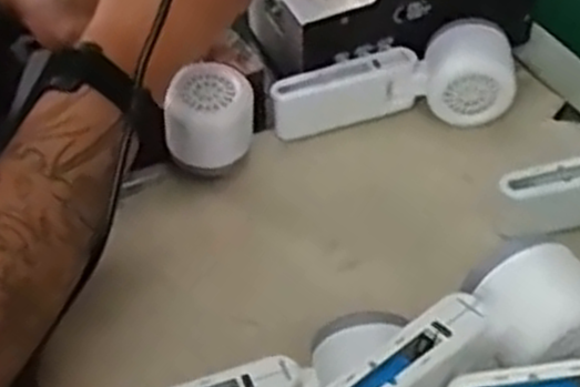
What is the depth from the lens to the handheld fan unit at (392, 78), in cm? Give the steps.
Edges: (270, 88), (516, 70)
Actual size parallel to the image plane ≈ 17.4 cm
Size in pixels = √((516 − 270)² + (88 − 70)²) = 247 px
Focal length ≈ 870 px
Depth = focal length × actual size ÷ size in pixels = 870 × 17.4 ÷ 247 = 61.3 cm
